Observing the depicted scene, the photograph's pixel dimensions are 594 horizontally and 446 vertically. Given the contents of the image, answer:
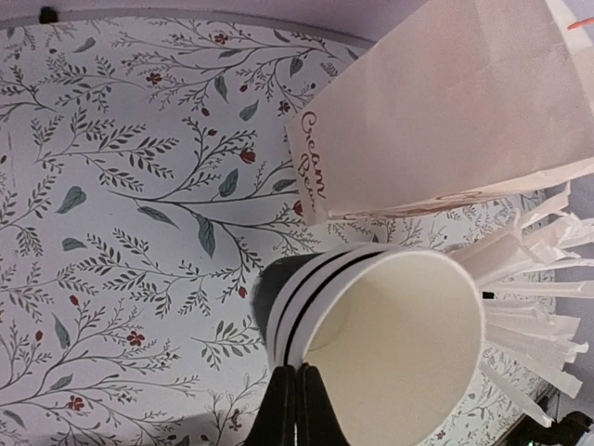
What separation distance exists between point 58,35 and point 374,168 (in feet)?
1.15

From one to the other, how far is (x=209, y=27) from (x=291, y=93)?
12.6 cm

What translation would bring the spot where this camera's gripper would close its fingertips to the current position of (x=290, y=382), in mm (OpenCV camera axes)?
(-1, -6, -12)

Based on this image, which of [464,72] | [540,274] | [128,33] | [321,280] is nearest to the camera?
[321,280]

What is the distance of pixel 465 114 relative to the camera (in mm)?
140

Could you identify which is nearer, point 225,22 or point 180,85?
point 180,85

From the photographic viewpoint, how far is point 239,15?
332 mm

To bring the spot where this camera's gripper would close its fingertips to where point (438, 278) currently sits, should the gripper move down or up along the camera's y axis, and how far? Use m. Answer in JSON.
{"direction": "up", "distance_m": 0.027}

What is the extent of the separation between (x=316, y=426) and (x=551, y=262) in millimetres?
150

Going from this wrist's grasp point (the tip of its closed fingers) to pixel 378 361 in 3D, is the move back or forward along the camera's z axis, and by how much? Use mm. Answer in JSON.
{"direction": "forward", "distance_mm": 58}

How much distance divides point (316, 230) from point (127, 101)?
23.1 cm

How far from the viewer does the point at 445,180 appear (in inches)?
6.26

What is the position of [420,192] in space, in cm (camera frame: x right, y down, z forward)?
(7.5, -1.5, 17.7)

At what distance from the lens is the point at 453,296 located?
0.389 feet

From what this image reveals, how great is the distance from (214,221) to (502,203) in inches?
19.66

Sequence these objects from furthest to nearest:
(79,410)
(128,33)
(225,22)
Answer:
(225,22), (128,33), (79,410)

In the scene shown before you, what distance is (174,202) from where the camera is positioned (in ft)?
0.89

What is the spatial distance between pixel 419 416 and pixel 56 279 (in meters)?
0.28

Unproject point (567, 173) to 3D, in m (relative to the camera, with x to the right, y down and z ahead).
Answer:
(0.125, -0.021, 0.107)

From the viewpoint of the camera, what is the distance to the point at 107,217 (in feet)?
0.80

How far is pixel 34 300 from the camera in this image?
205 millimetres

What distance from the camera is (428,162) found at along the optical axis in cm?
16.8

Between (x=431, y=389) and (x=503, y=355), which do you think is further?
(x=503, y=355)

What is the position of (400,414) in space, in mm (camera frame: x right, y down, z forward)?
(49, 90, 121)

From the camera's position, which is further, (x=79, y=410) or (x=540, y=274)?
(x=540, y=274)

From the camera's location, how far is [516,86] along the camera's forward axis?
111 mm

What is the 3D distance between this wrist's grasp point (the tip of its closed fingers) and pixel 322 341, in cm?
8.7
